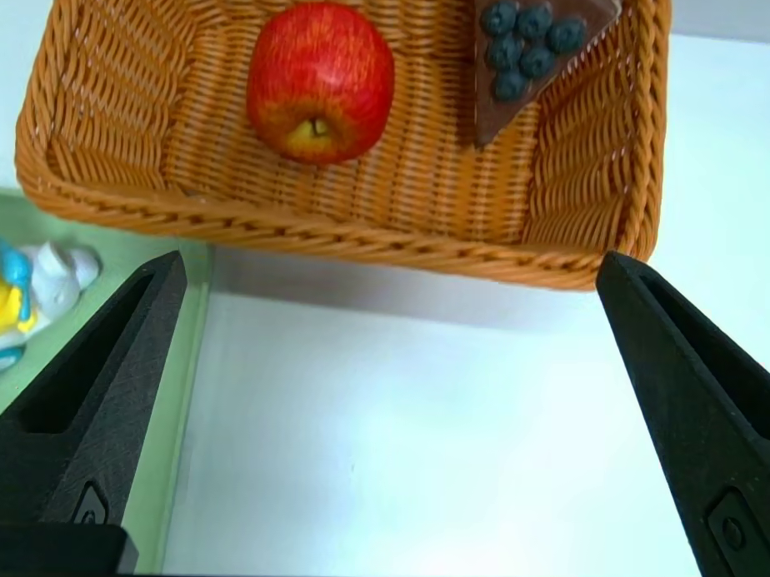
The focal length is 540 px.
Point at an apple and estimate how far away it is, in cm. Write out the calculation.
Position in the image: (322, 62)
Opposite edges: (248, 73), (393, 92)
Size in pixels = sqrt((393 - 248)^2 + (92 - 73)^2) = 146 px
Physical size ≈ 7.2 cm
Distance = focal length * physical size / size in pixels = 540 * 7.2 / 146 = 26.6 cm
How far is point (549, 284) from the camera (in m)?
0.235
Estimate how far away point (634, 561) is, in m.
0.290
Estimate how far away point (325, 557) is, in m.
0.292
